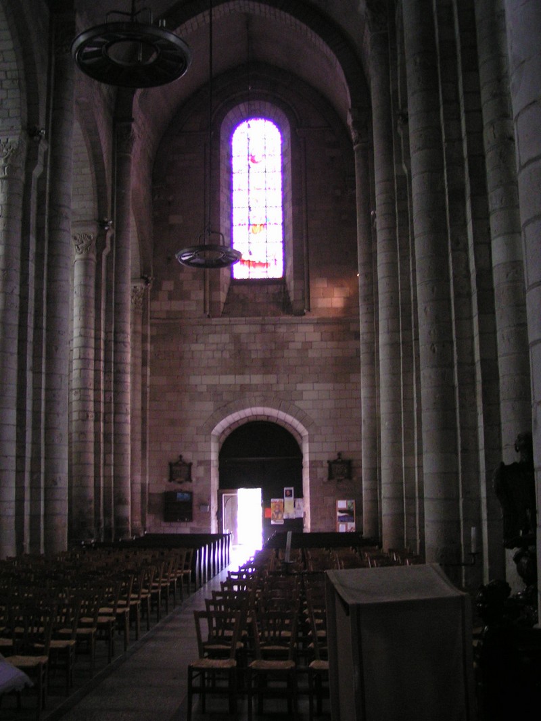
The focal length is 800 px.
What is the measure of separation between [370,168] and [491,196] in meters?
12.3

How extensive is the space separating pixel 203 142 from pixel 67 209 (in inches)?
473

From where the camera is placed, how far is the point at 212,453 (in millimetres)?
27078

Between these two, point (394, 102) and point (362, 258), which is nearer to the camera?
point (394, 102)

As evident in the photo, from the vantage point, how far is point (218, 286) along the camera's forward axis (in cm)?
2753

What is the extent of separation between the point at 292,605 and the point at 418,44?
30.4 feet

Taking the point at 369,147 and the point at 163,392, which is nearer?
the point at 369,147

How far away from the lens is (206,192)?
28.2 meters

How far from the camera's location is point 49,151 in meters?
17.4

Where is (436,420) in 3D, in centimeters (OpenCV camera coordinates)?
(242, 88, 1165)

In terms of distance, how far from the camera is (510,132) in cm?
1034

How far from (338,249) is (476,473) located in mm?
17095

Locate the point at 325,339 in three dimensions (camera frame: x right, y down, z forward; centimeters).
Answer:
(187, -71, 2702)

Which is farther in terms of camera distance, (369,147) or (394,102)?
(369,147)

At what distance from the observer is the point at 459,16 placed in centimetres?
1146

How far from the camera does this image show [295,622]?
698 cm

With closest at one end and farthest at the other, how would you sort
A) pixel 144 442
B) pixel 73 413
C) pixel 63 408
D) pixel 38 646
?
pixel 38 646
pixel 63 408
pixel 73 413
pixel 144 442

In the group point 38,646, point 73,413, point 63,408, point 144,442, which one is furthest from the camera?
point 144,442

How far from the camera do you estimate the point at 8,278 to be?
15.9 metres

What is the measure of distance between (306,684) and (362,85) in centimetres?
1875

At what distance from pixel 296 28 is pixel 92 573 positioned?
19469 mm

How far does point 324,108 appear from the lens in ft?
92.7

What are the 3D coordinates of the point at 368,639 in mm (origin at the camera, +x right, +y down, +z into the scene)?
(408, 1158, 3309)
